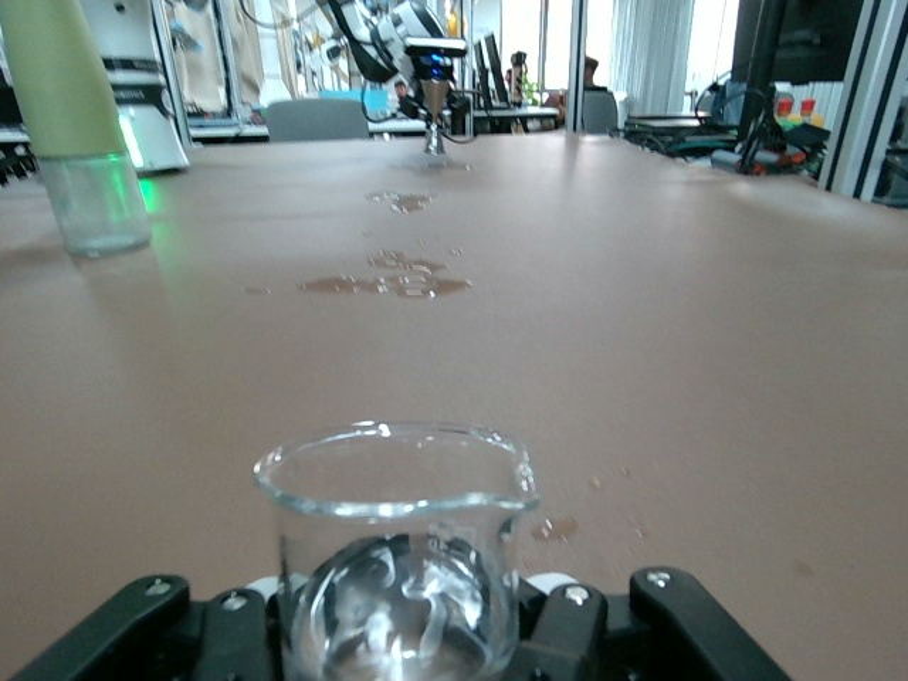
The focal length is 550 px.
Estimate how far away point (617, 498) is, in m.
0.192
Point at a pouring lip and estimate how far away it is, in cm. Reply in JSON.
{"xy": [525, 500], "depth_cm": 18.2}
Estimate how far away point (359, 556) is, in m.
0.103
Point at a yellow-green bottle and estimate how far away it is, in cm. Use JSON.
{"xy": [61, 84], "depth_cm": 44.0}
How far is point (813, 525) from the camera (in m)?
0.178
